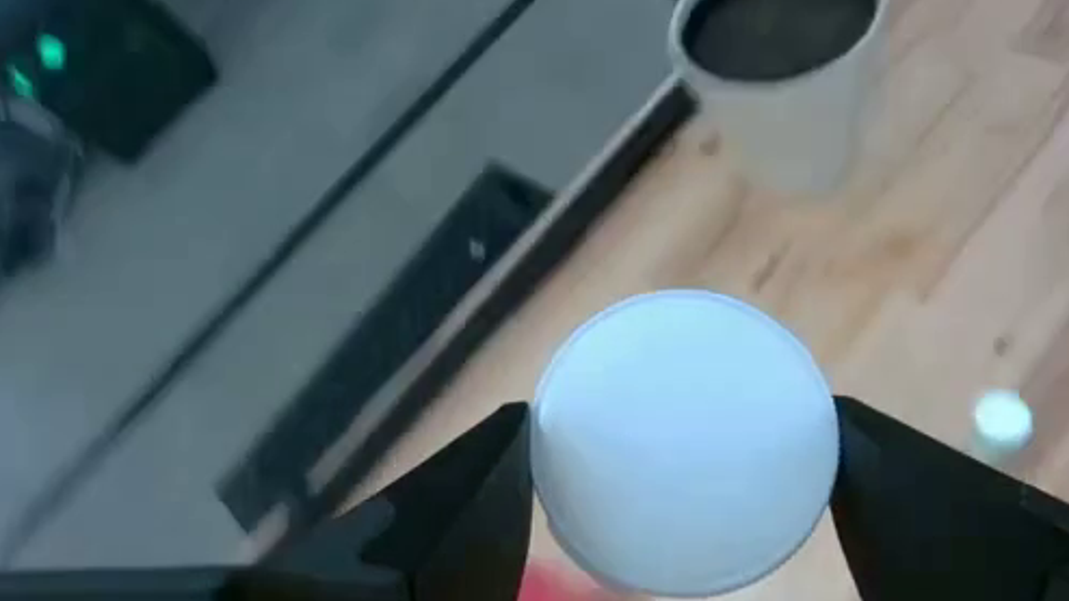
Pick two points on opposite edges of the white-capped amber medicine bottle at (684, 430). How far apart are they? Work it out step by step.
True size ≈ 4.4 cm
Edge pixels: (684, 290), (684, 597)
Size in the image = 597 − 290 = 307 px
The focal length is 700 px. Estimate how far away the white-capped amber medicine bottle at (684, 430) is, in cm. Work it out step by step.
Depth = focal length × true size ÷ size in the image = 700 × 4.4 ÷ 307 = 10.0 cm
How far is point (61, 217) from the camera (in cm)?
222.2
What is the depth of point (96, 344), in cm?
188.8
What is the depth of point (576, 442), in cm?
10.3
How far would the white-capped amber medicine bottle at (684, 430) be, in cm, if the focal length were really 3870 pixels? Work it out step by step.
Depth = focal length × true size ÷ size in the image = 3870 × 4.4 ÷ 307 = 55.5 cm
